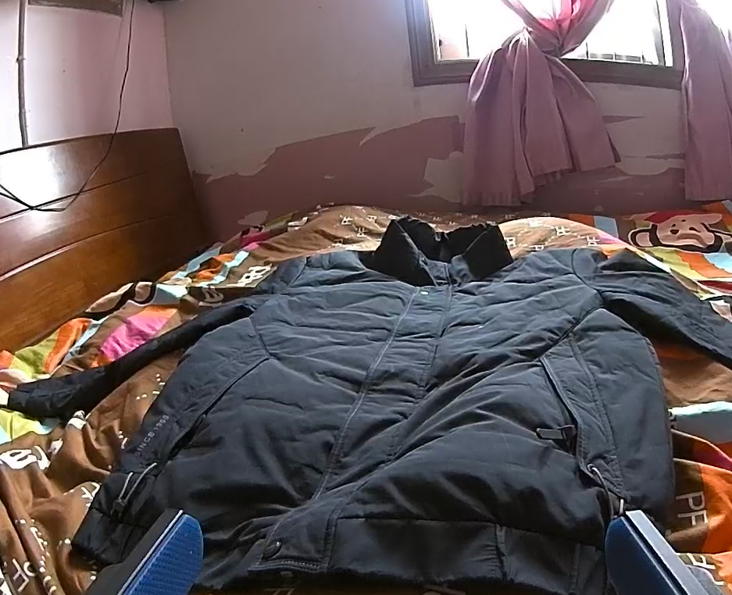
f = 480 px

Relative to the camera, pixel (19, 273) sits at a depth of 0.917 metres.
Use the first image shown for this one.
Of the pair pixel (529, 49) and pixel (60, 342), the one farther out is pixel (529, 49).
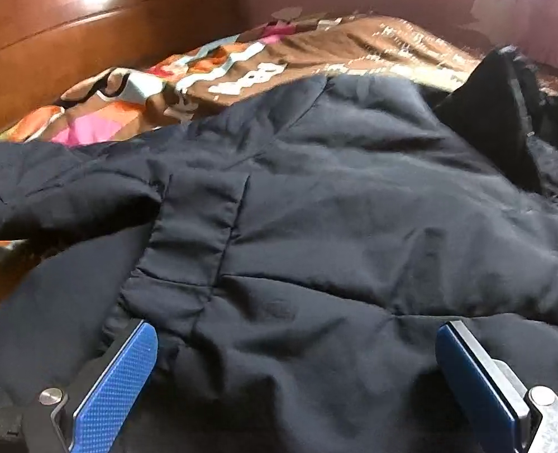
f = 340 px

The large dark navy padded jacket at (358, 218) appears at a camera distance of 0.160 metres.
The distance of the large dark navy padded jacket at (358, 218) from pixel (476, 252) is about 0.058 metres.
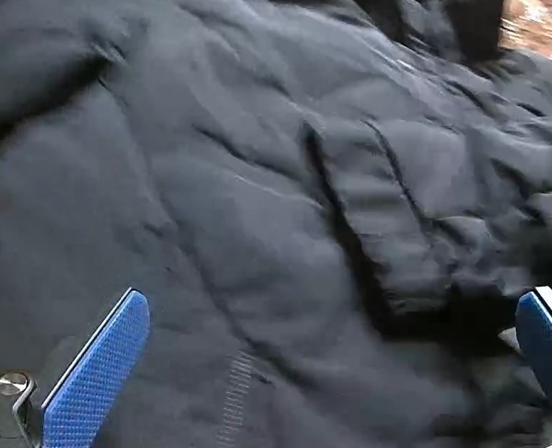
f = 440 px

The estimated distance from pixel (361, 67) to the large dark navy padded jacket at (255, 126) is 0.109 metres.
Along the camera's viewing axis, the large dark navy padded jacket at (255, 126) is 0.201 metres out.
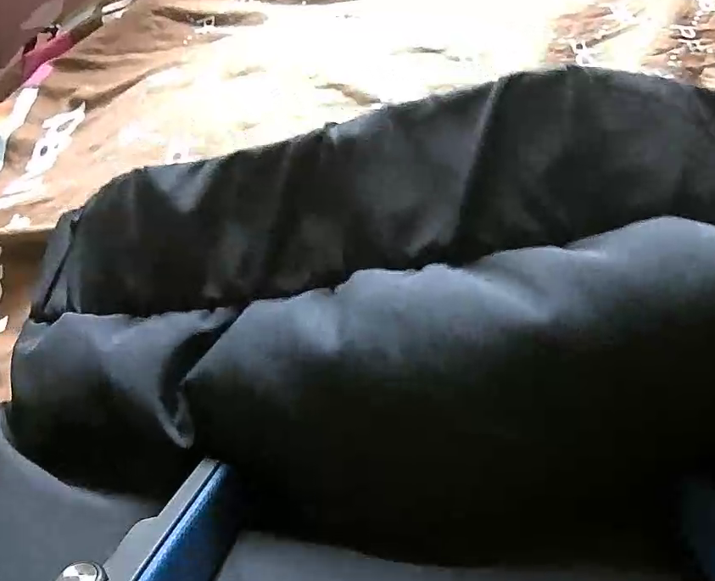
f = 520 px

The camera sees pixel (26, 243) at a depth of 0.313 metres.
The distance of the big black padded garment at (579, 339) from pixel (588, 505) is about 0.040 metres.
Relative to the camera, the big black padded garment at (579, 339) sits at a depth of 0.086 metres.
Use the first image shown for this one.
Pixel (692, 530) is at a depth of 0.263 metres.
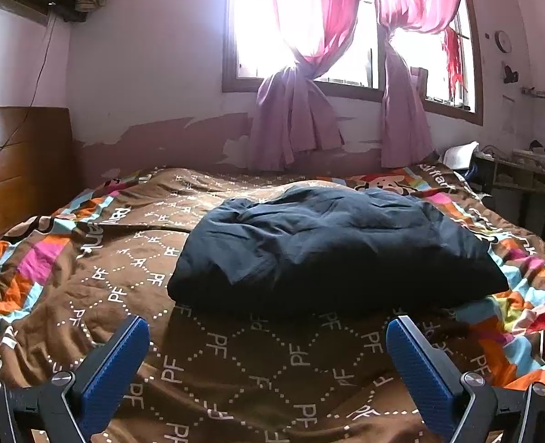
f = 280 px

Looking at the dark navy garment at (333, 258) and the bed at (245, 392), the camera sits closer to the bed.
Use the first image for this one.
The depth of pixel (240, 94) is 1.568 metres.
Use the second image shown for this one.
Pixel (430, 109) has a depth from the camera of 0.265 metres.
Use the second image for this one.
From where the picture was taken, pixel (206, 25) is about 0.976 metres away.
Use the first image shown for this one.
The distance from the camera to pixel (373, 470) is 0.367 metres.
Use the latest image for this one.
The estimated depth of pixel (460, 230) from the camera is 0.433 metres.
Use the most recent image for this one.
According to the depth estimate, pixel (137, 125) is 1.281 metres from the camera.
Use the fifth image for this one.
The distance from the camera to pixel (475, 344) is 0.296 metres.
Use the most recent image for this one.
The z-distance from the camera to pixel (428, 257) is 0.347 metres.
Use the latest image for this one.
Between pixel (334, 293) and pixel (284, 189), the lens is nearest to pixel (334, 293).
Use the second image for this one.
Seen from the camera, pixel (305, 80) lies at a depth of 0.280 metres.
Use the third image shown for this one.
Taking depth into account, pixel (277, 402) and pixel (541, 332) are 0.086 metres apart.
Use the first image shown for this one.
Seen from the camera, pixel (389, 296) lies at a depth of 0.693 metres.
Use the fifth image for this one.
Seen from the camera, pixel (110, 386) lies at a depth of 0.074 metres.
